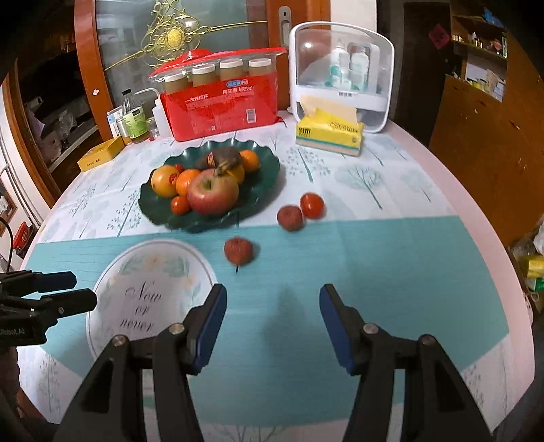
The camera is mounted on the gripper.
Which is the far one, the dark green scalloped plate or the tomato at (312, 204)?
The dark green scalloped plate
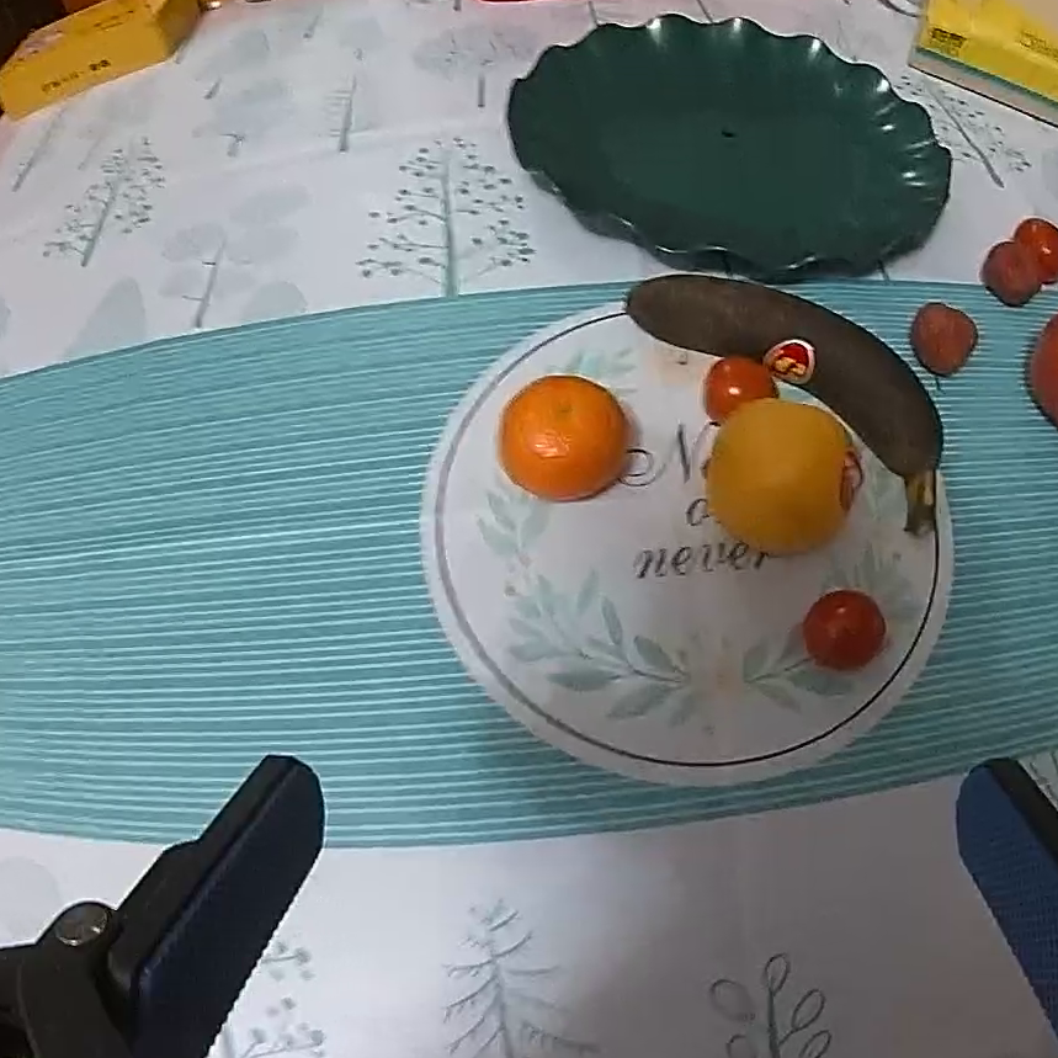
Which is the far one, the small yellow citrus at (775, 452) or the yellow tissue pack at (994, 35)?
The yellow tissue pack
